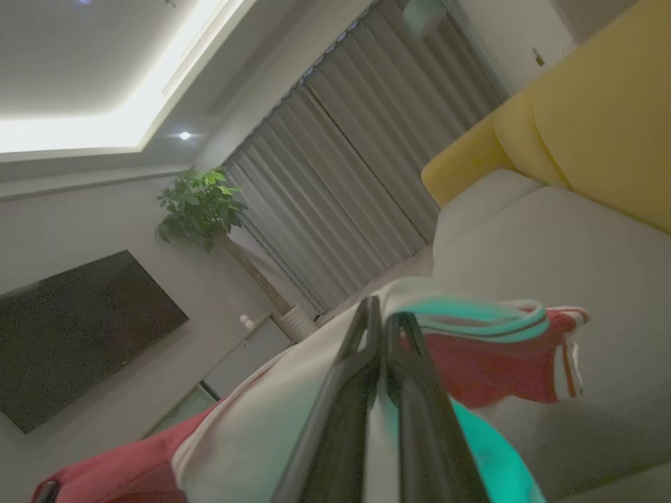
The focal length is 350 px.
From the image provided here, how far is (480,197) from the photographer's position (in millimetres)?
1750

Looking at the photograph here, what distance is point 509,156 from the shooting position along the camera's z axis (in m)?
2.186

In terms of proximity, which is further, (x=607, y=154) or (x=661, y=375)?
(x=607, y=154)

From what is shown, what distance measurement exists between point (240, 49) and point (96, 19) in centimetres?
111.6

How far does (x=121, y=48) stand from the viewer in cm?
253.7

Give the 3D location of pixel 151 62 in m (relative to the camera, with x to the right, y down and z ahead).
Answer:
(-1.342, -1.386, 2.796)

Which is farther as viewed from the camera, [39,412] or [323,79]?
[323,79]

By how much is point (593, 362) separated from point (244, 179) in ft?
12.775

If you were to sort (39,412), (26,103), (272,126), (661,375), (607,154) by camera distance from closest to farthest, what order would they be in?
(661,375) → (607,154) → (39,412) → (26,103) → (272,126)

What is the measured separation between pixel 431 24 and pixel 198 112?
2.155 m

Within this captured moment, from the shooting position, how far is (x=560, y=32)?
1312 mm

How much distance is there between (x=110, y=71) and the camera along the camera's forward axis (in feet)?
8.587

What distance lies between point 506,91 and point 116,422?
11.992 ft

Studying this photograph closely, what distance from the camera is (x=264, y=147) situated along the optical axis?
12.420 feet

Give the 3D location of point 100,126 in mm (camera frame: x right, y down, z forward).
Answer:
(-1751, -932, 2868)

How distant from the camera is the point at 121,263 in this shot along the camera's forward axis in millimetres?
2691

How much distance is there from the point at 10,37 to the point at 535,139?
8.779 ft

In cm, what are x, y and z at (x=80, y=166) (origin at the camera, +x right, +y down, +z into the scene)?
(-195.1, -64.5, 292.4)

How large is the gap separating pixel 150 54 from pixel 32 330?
2008 millimetres

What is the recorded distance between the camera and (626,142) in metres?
0.573

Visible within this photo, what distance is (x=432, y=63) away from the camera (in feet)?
10.146

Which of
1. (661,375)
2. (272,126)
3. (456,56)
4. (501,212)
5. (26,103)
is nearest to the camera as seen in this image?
(661,375)

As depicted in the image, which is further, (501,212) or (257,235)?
(257,235)
